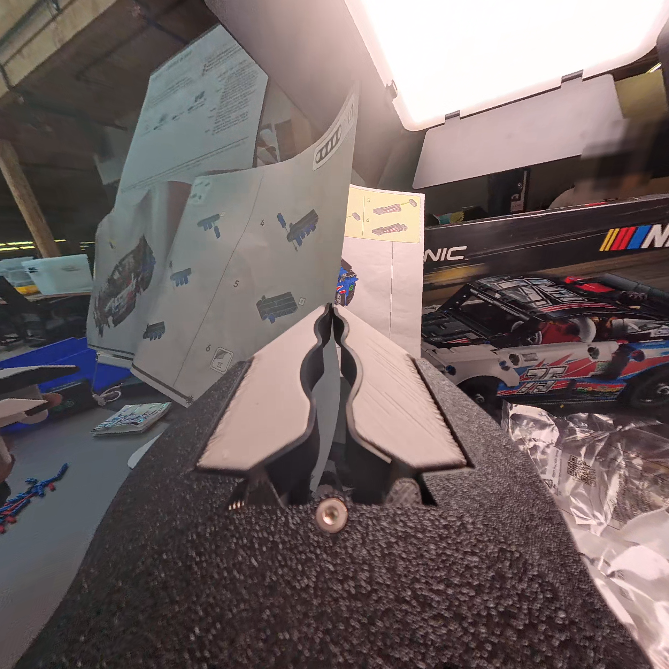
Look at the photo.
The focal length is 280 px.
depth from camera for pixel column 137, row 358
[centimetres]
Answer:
25.7 centimetres
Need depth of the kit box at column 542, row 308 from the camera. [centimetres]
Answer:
26.6 centimetres
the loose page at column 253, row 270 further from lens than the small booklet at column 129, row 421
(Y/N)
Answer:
N
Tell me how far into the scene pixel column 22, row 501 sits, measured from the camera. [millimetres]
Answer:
368 millimetres
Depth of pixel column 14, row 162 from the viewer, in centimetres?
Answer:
402.3 centimetres
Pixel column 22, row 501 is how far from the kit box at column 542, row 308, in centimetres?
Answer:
66.1 centimetres
